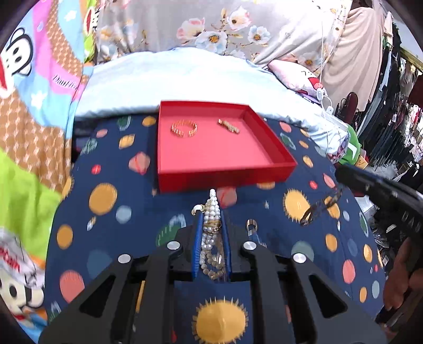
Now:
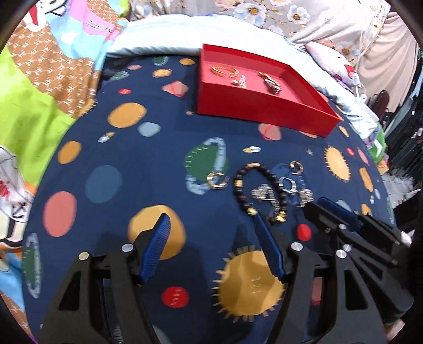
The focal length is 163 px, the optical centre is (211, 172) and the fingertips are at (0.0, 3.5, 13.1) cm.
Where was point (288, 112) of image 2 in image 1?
[241, 175]
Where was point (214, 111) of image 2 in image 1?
[173, 188]
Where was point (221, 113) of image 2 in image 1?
[180, 189]
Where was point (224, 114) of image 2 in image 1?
[183, 189]
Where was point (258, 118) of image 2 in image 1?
[215, 183]
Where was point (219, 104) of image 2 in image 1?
[176, 184]
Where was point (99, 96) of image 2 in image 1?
[76, 175]
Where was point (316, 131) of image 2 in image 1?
[275, 177]
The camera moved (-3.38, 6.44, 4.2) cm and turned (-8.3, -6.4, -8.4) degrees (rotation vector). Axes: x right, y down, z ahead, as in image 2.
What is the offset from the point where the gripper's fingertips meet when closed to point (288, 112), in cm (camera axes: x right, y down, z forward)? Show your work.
In image 1: (241, 175)
Lens distortion: too large to triangulate
Depth by eye ≈ 20.3 cm
Right of the camera ≈ 11.1 cm
Down from the camera ≈ -8.6 cm
Offset = (right, down, depth) − fingertips = (11.1, -8.6, 20.3) − (0.0, 3.5, 13.1) = (11.1, -12.1, 7.2) cm
Would closing now pinch that exact spot? no
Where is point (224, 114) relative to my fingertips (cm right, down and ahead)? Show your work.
In image 1: (183, 189)
Lens distortion: too large to triangulate
Depth by eye ≈ 20.9 cm
Right of the camera ≈ 1.8 cm
Down from the camera ≈ -7.8 cm
Offset = (right, down, depth) − fingertips = (1.8, -7.8, 20.9) − (0.0, 3.5, 13.1) = (1.8, -11.3, 7.8) cm
Would closing now pinch that exact spot? no
